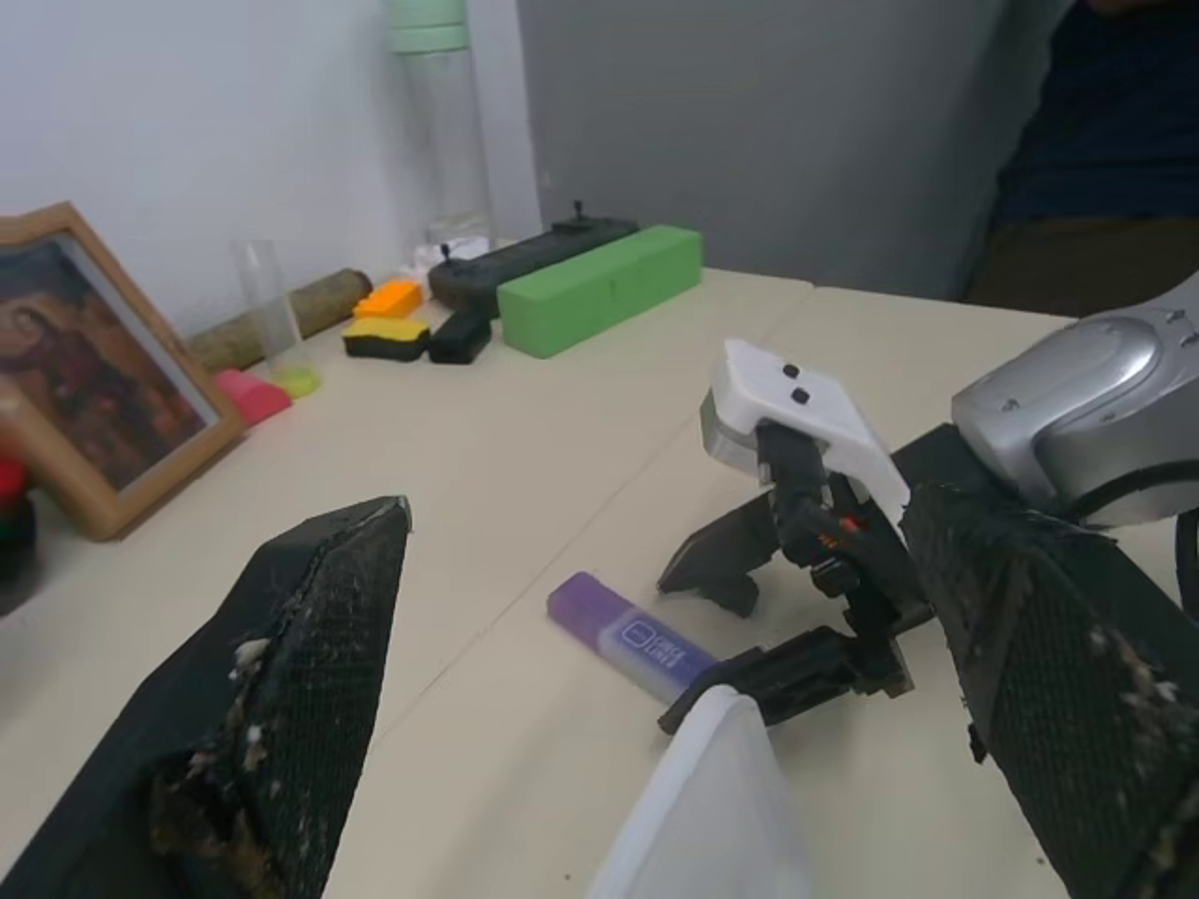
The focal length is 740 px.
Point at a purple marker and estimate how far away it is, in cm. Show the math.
Pixel: (630, 637)
Opposite edges: (610, 662), (643, 612)
Apparent span = √((643 - 610)² + (662 - 612)²) = 60 px
Physical span ≈ 2.5 cm
Distance from the camera = focal length · physical span / apparent span = 740 · 2.5 / 60 = 30.8 cm
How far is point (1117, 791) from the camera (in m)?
0.06
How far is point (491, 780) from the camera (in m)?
0.28
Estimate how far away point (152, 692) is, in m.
0.06
